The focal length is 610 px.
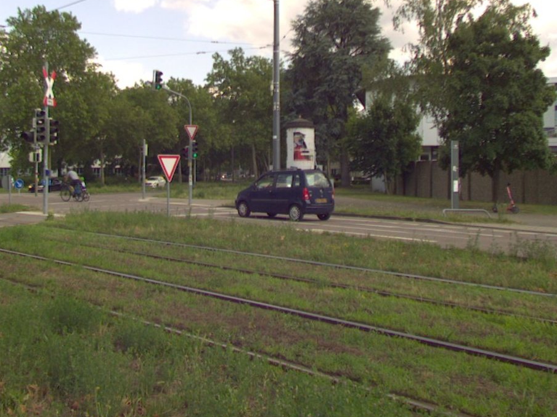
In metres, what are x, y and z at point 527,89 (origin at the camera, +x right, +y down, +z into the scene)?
(9.94, -4.72, 25.86)

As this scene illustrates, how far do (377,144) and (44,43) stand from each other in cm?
3718

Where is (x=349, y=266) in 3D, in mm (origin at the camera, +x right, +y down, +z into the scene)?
(1118, 906, 10284)

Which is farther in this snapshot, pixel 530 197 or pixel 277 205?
pixel 530 197

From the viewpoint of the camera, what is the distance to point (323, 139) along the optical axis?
54059mm

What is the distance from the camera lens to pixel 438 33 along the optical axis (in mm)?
31890

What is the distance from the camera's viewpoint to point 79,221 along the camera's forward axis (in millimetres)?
17319

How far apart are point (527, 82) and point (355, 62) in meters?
27.3

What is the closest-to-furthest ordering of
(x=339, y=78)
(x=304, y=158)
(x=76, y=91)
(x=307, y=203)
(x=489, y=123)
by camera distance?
(x=307, y=203)
(x=489, y=123)
(x=304, y=158)
(x=339, y=78)
(x=76, y=91)

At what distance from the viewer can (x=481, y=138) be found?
2657 centimetres

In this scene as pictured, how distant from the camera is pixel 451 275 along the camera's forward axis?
31.0 ft

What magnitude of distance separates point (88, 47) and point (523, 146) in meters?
45.8

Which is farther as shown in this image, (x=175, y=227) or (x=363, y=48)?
(x=363, y=48)

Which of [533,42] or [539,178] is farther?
[539,178]

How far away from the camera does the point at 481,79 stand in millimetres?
27590

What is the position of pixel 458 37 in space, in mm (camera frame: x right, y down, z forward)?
(7842, -7368, 27615)

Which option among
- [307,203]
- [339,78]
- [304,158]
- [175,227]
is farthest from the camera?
[339,78]

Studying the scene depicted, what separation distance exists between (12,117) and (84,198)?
92.6ft

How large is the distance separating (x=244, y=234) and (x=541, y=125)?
17025 mm

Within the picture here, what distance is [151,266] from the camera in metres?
9.78

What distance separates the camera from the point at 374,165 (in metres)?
41.6

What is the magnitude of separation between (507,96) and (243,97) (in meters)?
29.6

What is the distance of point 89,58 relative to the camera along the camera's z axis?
59.5 metres
